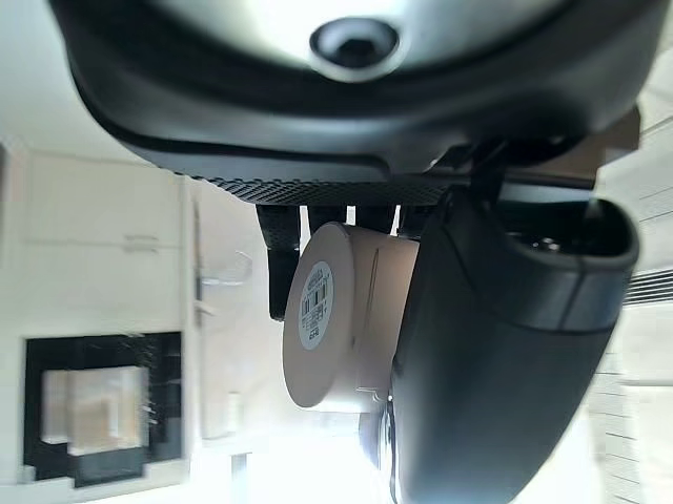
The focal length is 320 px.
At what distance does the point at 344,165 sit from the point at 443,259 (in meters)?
0.03

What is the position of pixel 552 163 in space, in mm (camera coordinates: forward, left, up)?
(57, -36, 18)

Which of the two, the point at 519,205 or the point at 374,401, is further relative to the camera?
the point at 374,401

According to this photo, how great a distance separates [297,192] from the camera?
0.383ft

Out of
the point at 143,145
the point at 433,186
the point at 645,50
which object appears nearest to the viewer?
the point at 645,50

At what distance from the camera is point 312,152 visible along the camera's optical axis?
0.209 feet

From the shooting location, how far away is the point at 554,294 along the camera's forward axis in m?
0.06

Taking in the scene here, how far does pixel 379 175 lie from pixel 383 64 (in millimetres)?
22

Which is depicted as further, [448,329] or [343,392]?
[343,392]

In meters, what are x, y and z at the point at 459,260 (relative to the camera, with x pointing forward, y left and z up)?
(0.067, -0.022, 0.001)

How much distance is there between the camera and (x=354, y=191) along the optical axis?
4.64 inches

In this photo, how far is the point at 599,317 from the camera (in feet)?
0.20

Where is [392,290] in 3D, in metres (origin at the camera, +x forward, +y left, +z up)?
(0.109, -0.014, -0.009)

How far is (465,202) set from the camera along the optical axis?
6.6cm

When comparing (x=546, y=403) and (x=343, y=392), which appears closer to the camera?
(x=546, y=403)

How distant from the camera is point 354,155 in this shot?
0.211 ft

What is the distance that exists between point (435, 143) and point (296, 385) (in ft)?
0.33

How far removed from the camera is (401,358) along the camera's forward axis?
8.6cm

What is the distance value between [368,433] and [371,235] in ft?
0.23

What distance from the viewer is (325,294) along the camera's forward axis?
121 mm

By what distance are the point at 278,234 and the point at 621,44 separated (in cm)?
13.7

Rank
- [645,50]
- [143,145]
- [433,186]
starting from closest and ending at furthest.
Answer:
[645,50] → [143,145] → [433,186]

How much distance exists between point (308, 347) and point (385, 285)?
0.131ft
